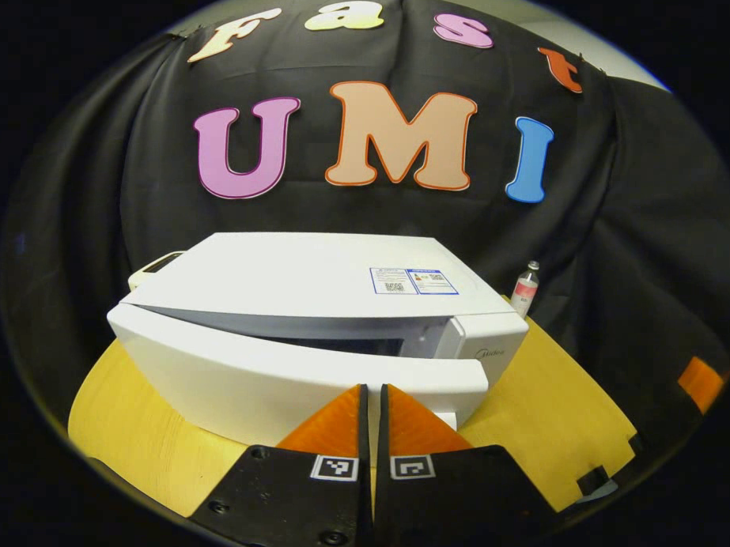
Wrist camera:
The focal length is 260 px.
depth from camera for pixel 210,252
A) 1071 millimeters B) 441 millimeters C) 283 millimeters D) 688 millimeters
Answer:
C) 283 millimeters
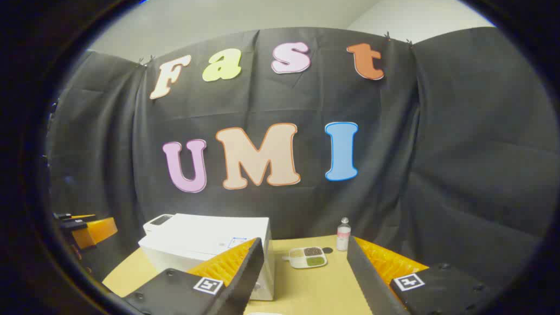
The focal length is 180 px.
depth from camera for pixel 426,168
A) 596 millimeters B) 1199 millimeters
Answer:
A) 596 millimeters
